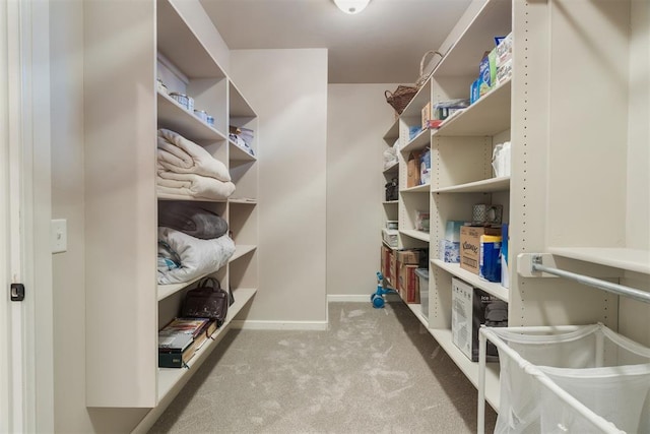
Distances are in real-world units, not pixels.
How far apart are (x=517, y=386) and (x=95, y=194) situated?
1.56 m

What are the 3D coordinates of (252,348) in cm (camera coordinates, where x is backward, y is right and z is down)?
(-220, -56, 100)

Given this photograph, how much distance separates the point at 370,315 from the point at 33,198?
2.65 meters

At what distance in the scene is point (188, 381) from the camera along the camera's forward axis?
68.7 inches

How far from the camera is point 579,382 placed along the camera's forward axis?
2.61ft

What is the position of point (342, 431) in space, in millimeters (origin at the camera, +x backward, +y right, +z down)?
(-1363, 84, 1015)

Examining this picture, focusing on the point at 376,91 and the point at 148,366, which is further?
the point at 376,91

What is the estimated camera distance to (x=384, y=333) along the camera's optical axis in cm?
243

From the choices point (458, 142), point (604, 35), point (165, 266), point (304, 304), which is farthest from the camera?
point (304, 304)

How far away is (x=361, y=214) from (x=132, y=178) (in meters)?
2.61

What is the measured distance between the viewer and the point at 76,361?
3.42 ft

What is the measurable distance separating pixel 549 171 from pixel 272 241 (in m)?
2.07

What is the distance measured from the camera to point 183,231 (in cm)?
155

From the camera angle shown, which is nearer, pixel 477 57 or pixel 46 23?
pixel 46 23

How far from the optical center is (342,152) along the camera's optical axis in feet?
11.1

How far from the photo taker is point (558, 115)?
3.29 feet

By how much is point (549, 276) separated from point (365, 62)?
2.59m

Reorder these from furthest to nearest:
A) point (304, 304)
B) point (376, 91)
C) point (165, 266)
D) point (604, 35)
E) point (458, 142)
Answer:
1. point (376, 91)
2. point (304, 304)
3. point (458, 142)
4. point (165, 266)
5. point (604, 35)

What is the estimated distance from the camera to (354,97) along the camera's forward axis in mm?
3367

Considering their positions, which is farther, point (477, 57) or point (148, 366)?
point (477, 57)

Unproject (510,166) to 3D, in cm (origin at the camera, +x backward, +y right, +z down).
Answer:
(-106, 68, -19)

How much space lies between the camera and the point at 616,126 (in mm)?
992

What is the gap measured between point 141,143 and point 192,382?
56.7 inches
